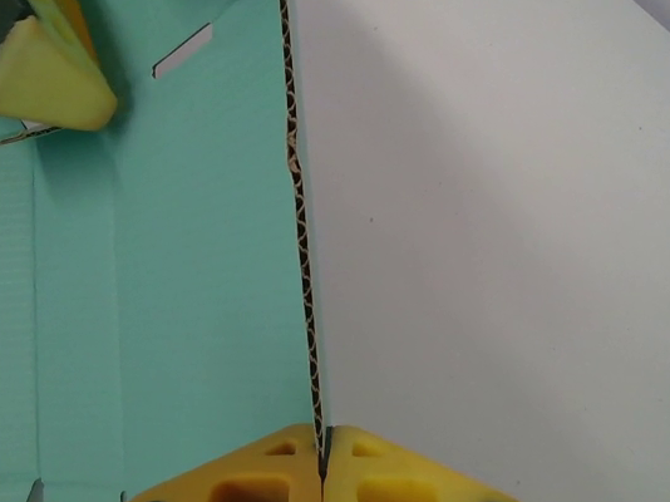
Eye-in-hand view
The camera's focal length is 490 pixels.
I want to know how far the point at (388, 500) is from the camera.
Maybe 7 cm.
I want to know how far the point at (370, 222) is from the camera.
Maybe 27 cm.
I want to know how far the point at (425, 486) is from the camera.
Maybe 7 cm.
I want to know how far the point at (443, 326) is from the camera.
Maybe 25 cm.
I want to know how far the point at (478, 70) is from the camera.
Maybe 34 cm.
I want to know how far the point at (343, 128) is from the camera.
Maybe 30 cm.
